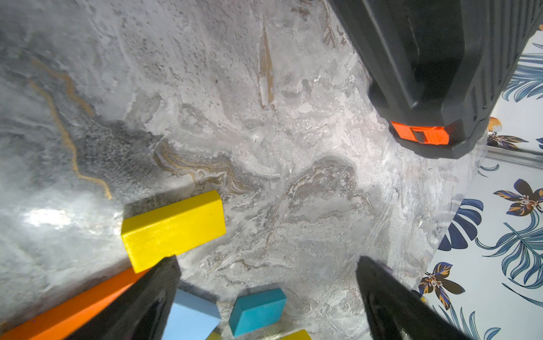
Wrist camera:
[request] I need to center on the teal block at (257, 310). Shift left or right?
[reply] left
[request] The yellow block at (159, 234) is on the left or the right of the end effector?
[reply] left
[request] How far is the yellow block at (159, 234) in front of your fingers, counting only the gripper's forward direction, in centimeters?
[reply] 2.4 cm
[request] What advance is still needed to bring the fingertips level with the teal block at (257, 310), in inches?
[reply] 1.8 in
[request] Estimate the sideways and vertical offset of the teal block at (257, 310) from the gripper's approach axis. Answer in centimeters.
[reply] 1.0 cm left, then 12.7 cm down
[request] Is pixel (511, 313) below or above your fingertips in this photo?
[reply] below
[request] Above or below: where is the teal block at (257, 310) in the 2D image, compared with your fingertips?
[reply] below
